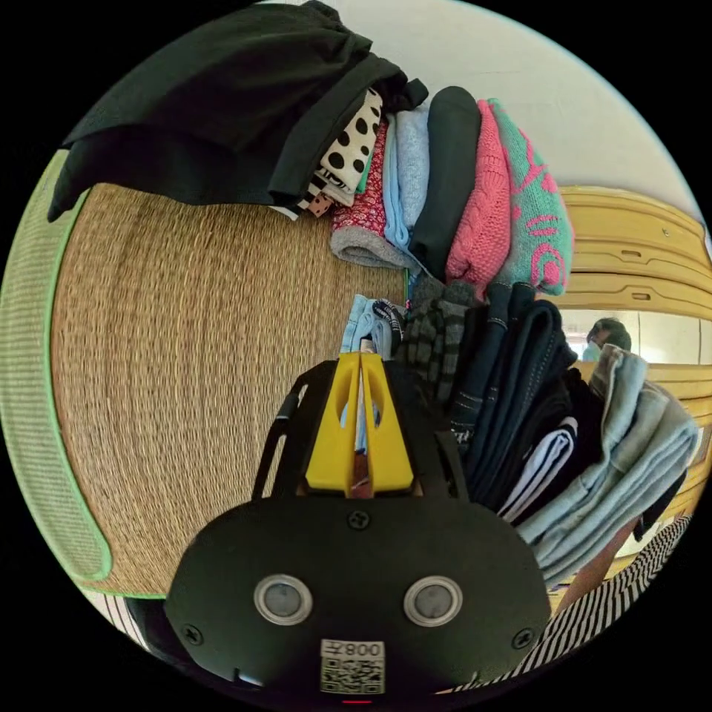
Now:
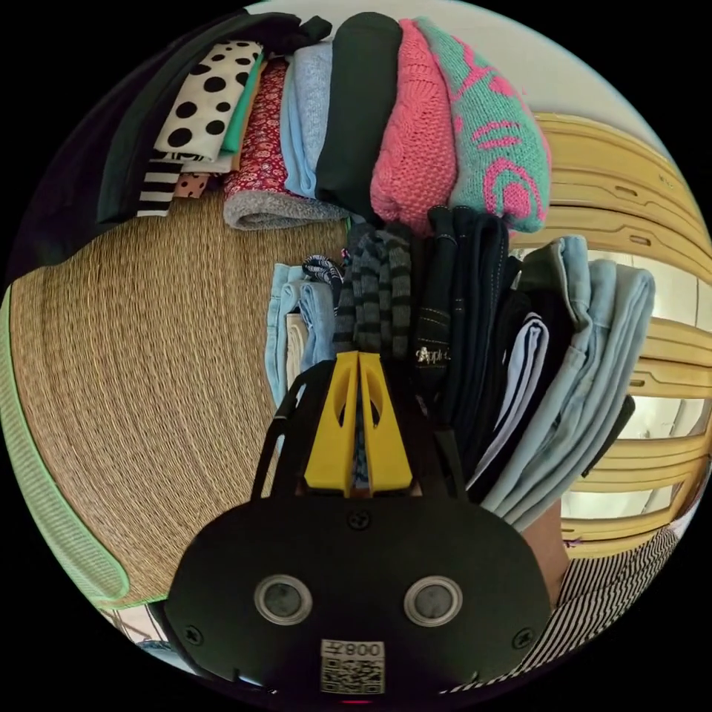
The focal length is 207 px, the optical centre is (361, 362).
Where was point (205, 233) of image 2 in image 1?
[312, 249]
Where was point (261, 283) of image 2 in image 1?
[343, 306]
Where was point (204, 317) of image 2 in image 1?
[300, 319]
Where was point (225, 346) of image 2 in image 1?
[311, 350]
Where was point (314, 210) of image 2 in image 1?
[397, 257]
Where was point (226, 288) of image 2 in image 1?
[321, 301]
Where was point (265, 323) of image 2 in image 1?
[340, 341]
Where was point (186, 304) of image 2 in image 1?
[288, 303]
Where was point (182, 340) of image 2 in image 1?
[277, 333]
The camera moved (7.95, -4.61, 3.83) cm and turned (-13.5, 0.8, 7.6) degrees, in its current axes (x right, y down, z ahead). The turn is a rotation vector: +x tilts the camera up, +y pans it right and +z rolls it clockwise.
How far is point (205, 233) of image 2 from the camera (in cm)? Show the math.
Same point in image 1: (312, 249)
Lens distortion: too large to triangulate
Depth by eye: about 15.8 cm
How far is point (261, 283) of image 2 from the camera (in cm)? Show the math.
Same point in image 1: (343, 306)
Lens distortion: too large to triangulate
Depth by eye: about 22.5 cm
